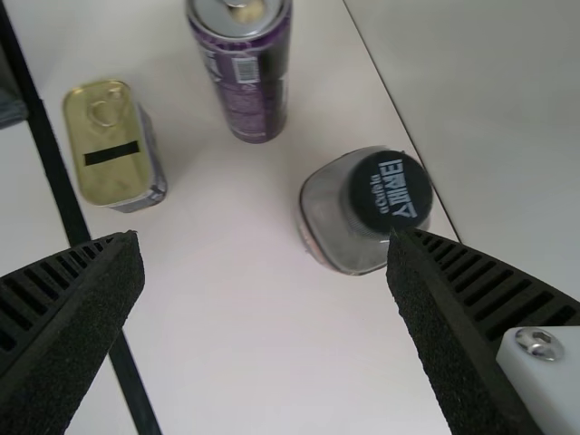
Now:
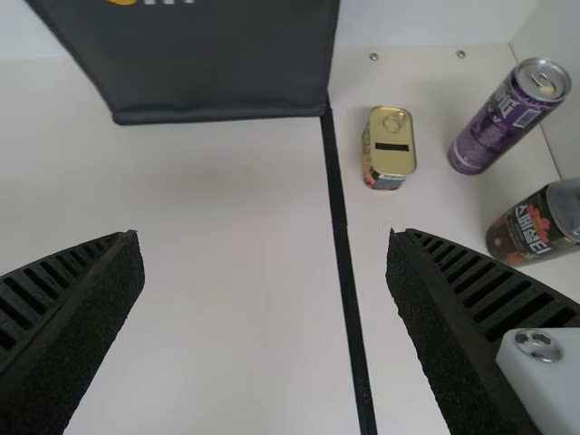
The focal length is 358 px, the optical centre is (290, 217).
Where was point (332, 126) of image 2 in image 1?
[48, 128]
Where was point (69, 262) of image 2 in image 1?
on the gripper
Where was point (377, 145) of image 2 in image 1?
[88, 158]
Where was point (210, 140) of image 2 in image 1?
out of view
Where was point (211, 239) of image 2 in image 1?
out of view
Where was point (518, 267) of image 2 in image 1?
[349, 260]
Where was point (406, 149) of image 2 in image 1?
[135, 148]
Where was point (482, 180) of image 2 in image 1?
[285, 142]
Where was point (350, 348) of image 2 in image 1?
out of view
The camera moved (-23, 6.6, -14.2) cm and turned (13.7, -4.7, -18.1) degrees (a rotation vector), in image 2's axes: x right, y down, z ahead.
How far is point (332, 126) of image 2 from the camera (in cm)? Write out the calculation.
In image 1: (48, 128)
Lens distortion: small
With the camera's turn undone = (48, 128) rotated by (-13.7, 4.7, 18.1) degrees = (121, 157)
Parallax in x = 121 - 332 = -211 px
Pixels from centre = 121 - 290 = -169 px
Depth = (focal length · move right - pixels from centre · move ahead) / parallax = (358 · (-23) - (-169) · (-14.2)) / (-211) = (-8234 - 2399.8) / (-211) = -10633.8 / (-211) = 50.4 cm
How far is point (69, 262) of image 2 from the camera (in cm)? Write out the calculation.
In image 1: it moves with the camera, so can't triangulate
Depth by eye ≈ 9.2 cm
